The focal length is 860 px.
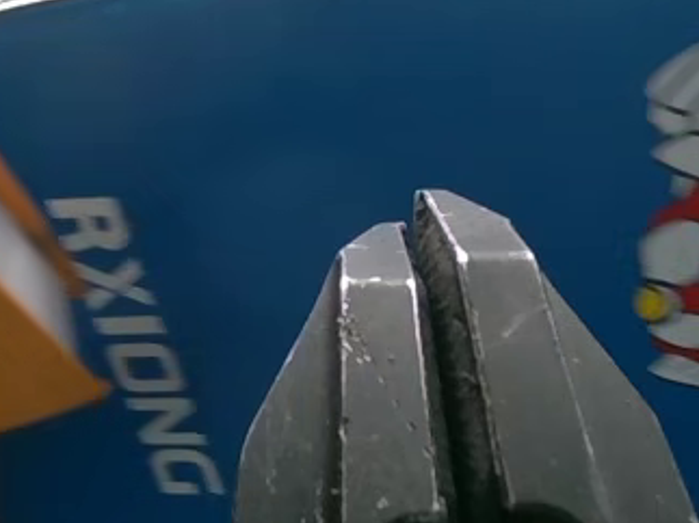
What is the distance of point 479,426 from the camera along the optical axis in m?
0.067

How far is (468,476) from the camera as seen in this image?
2.58 inches

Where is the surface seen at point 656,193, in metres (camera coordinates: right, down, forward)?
(0.069, -0.015, 0.192)

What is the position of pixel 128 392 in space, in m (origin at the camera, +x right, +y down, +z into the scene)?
(-0.053, 0.031, 0.206)

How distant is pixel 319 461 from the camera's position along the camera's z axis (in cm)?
6.7

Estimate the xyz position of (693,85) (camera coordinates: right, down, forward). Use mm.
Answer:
(75, -39, 185)

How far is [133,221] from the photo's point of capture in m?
0.194

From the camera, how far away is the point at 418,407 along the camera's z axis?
0.068m

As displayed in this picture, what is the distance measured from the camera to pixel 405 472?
64mm

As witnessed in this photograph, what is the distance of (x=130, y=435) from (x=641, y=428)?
164 millimetres

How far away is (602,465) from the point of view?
6.5cm

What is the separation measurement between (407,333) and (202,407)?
0.143 m

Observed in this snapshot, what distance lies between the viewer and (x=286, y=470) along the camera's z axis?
0.219 feet

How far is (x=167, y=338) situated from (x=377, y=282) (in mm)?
132

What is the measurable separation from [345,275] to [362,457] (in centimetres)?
2.1

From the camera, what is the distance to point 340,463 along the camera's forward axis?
6.4 centimetres
